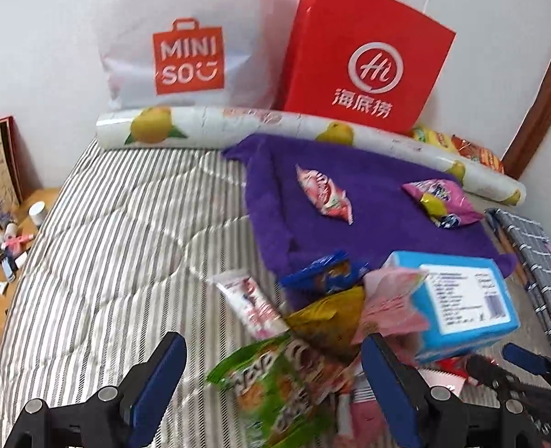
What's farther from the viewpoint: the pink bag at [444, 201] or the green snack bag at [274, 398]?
the pink bag
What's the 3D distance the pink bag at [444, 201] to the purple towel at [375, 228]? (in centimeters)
11.4 centimetres
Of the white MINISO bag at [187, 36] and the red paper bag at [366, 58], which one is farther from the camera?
the red paper bag
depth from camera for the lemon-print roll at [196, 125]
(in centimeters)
33.5 centimetres
